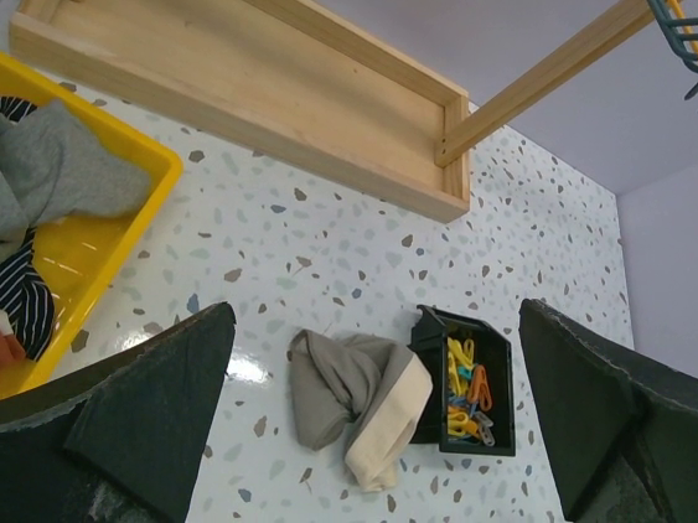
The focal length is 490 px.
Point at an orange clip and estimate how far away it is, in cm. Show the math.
Position in the image: (477, 392)
Edge pixels: (479, 366), (479, 403)
Apparent span = 403 − 366 = 37 px
Real span ≈ 4.7 cm
Depth = focal length × real span / apparent span = 490 × 4.7 / 37 = 62.2 cm
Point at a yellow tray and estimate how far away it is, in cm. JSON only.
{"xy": [81, 250], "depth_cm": 44.9}
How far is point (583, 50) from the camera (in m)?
0.57
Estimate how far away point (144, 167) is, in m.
0.48
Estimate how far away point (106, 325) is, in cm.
44.5
